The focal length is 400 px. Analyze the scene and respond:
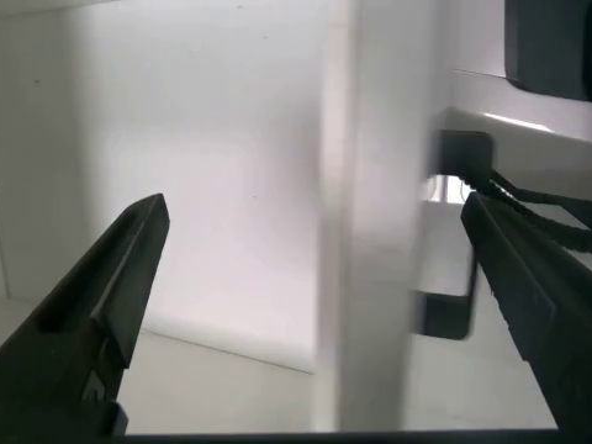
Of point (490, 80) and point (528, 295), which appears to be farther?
point (490, 80)

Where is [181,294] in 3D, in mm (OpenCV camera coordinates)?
(-99, 62, 338)

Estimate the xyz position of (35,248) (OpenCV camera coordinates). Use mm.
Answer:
(-271, 27, 399)

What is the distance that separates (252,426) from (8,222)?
33.9 centimetres

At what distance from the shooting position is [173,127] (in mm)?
316

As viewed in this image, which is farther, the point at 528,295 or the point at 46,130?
the point at 46,130

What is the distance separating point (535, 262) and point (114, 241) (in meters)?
0.102

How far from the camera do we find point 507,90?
353mm

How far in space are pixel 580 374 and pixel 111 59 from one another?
36.5 centimetres

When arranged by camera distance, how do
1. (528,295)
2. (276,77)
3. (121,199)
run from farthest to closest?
(121,199)
(276,77)
(528,295)

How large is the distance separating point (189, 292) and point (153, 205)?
0.782 feet

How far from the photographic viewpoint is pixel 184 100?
309 mm

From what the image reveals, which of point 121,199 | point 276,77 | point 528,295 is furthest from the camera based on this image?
point 121,199

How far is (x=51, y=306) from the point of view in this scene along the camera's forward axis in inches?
3.03

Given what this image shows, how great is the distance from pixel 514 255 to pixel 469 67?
0.313 metres

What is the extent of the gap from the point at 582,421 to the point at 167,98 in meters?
0.317

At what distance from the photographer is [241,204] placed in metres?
0.304

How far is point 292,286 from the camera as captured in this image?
0.299 metres

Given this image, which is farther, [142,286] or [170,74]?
[170,74]

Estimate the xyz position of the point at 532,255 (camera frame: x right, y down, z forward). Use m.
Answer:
(0.057, 0.008, 0.097)

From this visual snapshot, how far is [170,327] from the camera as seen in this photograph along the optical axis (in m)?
0.350

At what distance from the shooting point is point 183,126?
31.3cm

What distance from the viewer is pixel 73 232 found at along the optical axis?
0.377 metres
